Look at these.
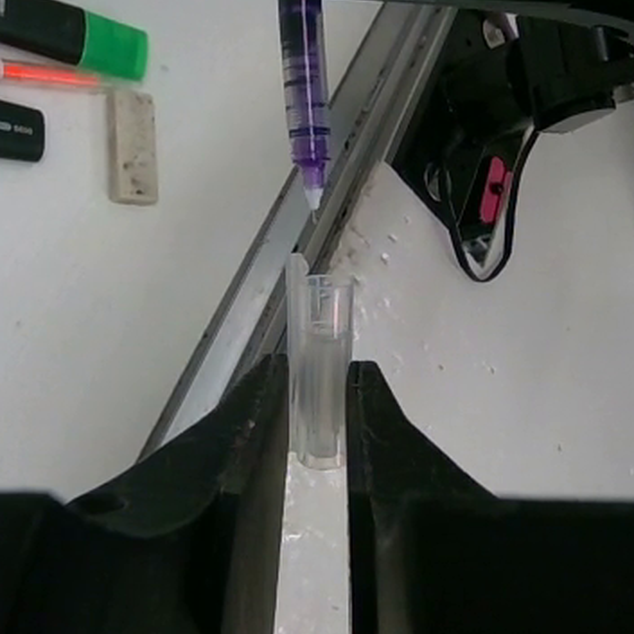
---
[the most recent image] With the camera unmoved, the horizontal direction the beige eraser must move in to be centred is right.
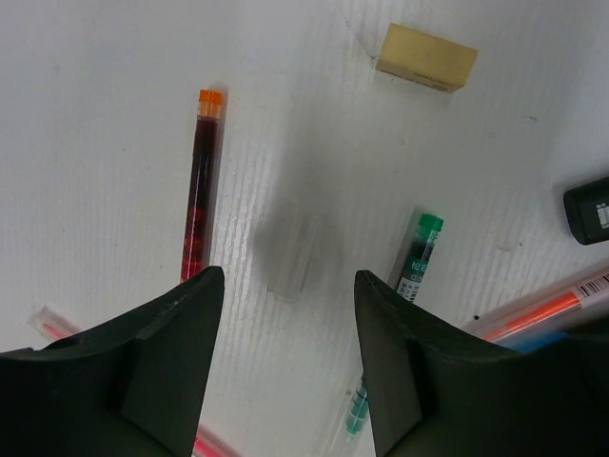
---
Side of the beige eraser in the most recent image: right.
